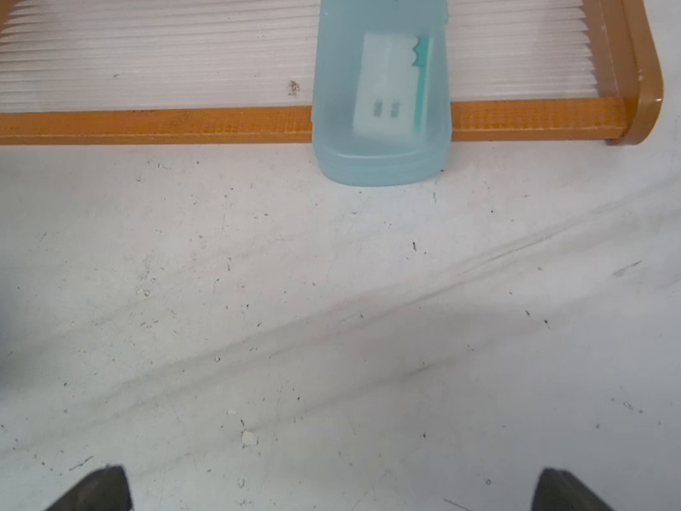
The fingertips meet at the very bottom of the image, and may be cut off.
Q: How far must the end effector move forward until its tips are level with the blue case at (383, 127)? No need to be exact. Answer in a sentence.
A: Counting only the direction the gripper points, the blue case at (383, 127) is ahead of the jaw tips by 7 inches.
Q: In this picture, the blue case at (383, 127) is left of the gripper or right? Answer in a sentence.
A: In the photo, the blue case at (383, 127) is found to the right of the gripper.
